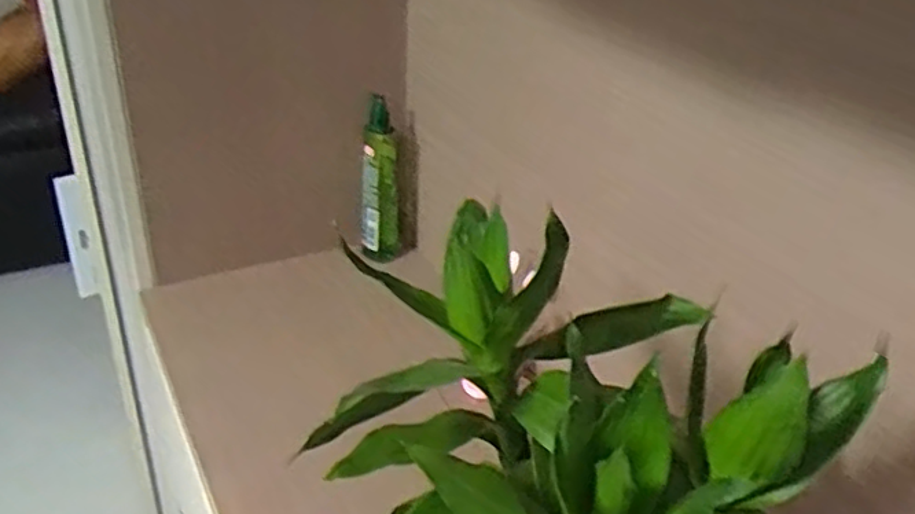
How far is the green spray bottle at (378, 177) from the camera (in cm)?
90.5
